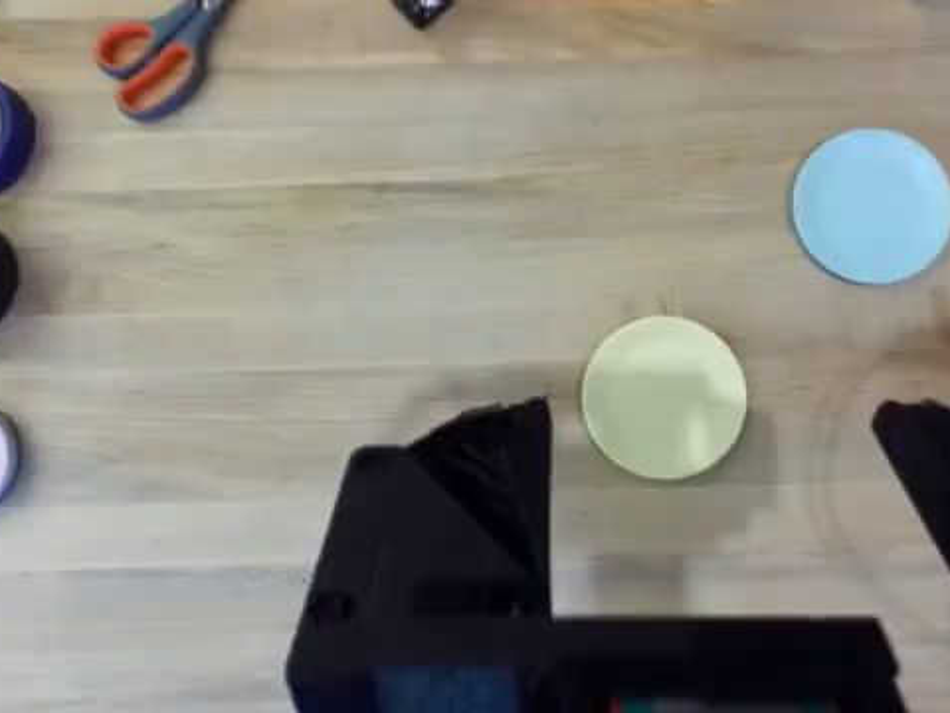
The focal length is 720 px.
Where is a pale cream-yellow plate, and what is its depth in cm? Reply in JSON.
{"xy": [665, 399], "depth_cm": 51.4}
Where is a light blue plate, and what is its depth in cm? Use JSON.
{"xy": [873, 204], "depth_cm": 52.1}
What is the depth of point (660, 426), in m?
0.512
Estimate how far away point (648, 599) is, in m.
0.503
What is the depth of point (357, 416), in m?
0.517
